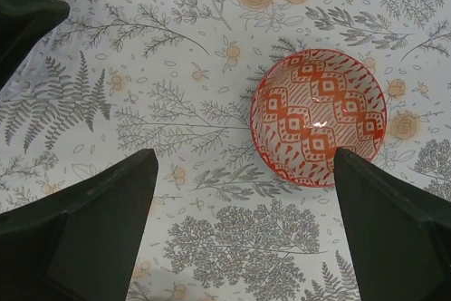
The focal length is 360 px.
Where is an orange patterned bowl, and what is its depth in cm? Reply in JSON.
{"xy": [318, 102], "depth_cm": 34.8}
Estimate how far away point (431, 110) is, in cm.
36.6
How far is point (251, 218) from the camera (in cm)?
35.6
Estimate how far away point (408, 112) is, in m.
0.364
